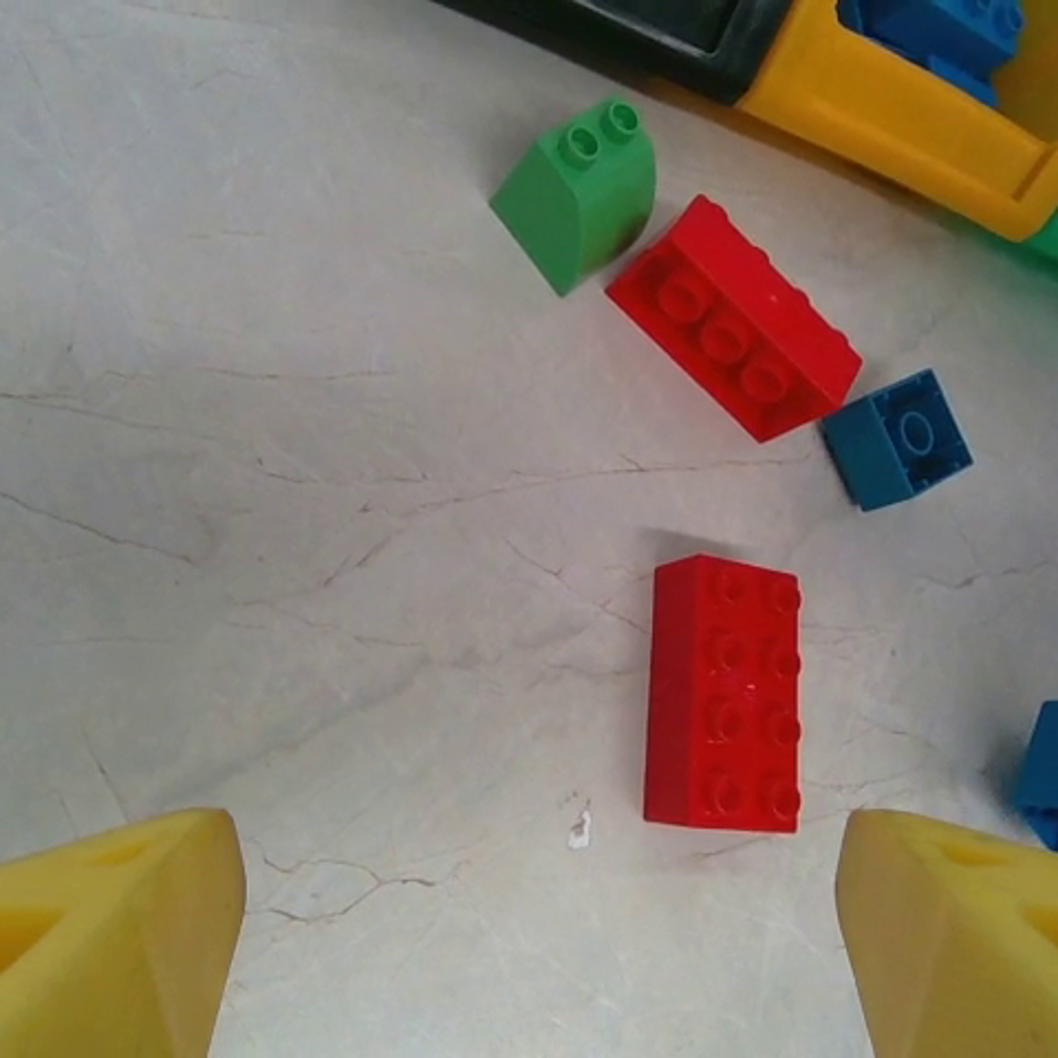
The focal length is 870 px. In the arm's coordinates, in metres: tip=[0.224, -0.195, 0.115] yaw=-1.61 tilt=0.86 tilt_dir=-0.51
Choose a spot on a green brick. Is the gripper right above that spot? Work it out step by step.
Green brick: pixel (574, 203)
Where the gripper would land: (311, 827)
Gap right in the image: about 0.045 m
Gap up in the image: about 0.142 m
Image right, in the arm's axes = (cos(yaw), sin(yaw)) = (cos(-1.61), sin(-1.61)) = (-0.039, -0.999)
Image up, in the arm's axes = (-sin(yaw), cos(yaw)) = (0.999, -0.039)
Move = gap right * image right + gap up * image up = 0.045 * (-0.039, -0.999) + 0.142 * (0.999, -0.039) = (0.140, -0.050) m
Goal = tip + move = (0.224, -0.195) + (0.140, -0.050) = (0.364, -0.245) m
Distance to move = sqrt(0.140^2 + (-0.050)^2) = 0.149 m
Lined up (within 0.02 m)? 0.149 >= 0.02, so no
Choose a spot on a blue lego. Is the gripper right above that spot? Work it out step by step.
Blue lego: pixel (895, 439)
Where the gripper would land: (311, 827)
Gap right in the image: about 0.158 m
Gap up in the image: about 0.105 m
Image right, in the arm's axes = (cos(yaw), sin(yaw)) = (cos(-1.61), sin(-1.61)) = (-0.039, -0.999)
Image up, in the arm's axes = (-sin(yaw), cos(yaw)) = (0.999, -0.039)
Move = gap right * image right + gap up * image up = 0.158 * (-0.039, -0.999) + 0.105 * (0.999, -0.039) = (0.099, -0.162) m
Goal = tip + move = (0.224, -0.195) + (0.099, -0.162) = (0.323, -0.357) m
Distance to move = sqrt(0.099^2 + (-0.162)^2) = 0.190 m
Lined up (within 0.02 m)? 0.190 >= 0.02, so no
